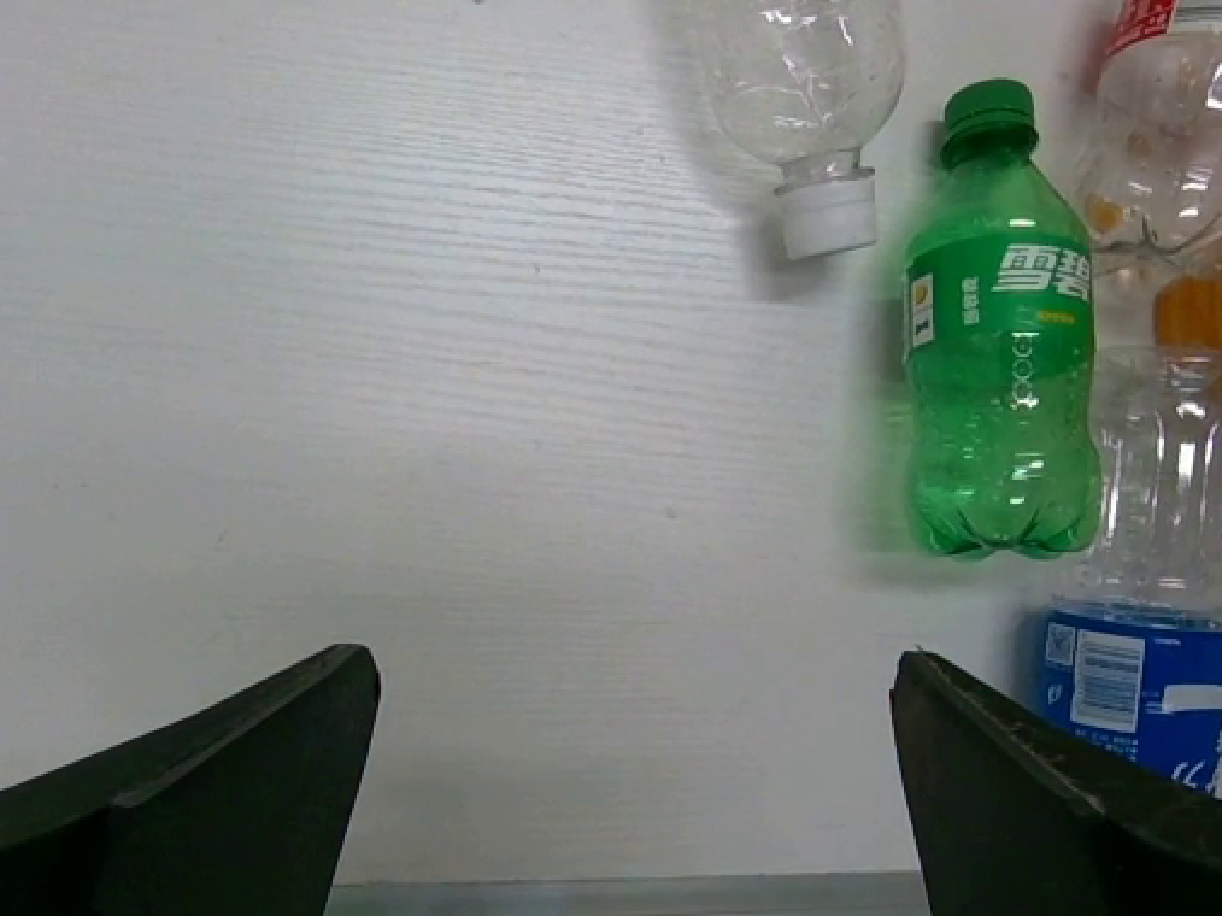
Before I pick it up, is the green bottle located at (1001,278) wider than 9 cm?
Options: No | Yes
No
